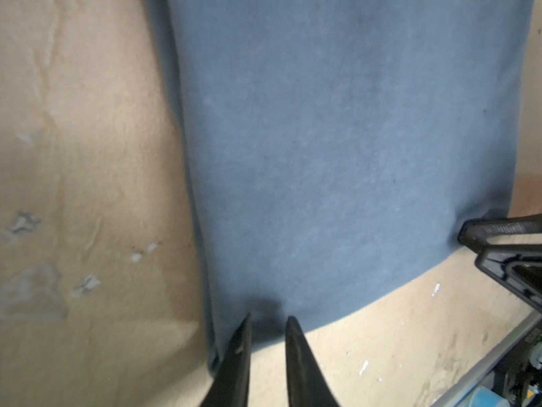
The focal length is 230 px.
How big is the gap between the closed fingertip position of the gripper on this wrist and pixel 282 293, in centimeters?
1.4

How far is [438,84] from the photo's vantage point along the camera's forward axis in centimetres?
10.8

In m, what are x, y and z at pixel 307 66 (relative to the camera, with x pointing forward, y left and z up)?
(0.077, -0.012, 0.044)

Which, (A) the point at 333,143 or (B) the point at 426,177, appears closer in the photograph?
(A) the point at 333,143

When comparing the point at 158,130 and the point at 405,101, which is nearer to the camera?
the point at 158,130

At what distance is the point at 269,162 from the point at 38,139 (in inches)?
2.58

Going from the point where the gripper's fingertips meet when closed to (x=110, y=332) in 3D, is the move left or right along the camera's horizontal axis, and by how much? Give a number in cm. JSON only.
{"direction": "left", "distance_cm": 5.1}

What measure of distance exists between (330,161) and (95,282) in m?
0.089

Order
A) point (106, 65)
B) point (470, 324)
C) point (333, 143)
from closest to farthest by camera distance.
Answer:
point (106, 65), point (333, 143), point (470, 324)

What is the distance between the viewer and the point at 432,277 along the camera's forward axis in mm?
169

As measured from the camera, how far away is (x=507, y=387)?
0.274m

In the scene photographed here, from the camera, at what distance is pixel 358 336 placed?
13.9 cm

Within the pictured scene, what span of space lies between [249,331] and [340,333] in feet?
0.230

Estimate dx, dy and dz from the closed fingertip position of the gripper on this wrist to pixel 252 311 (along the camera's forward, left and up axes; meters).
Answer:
(0.001, 0.006, 0.006)

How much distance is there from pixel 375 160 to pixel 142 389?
4.85 inches

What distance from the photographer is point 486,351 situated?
24.8 centimetres

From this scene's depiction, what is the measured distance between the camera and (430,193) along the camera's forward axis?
0.126 meters

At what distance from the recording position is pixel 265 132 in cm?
7.8

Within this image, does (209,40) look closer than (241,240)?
Yes

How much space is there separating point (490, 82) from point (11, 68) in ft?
0.687

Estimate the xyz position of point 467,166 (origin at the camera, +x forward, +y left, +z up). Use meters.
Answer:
(0.140, -0.120, 0.021)

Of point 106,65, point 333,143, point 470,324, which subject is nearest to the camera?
point 106,65

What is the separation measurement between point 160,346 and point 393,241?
119 millimetres

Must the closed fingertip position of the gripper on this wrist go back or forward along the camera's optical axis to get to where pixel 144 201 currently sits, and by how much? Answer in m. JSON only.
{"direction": "back", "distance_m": 0.021}

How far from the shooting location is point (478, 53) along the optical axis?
0.120m

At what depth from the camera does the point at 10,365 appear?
0.216 ft

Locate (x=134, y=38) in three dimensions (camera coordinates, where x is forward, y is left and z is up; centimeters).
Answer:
(6.5, 4.0, 4.6)
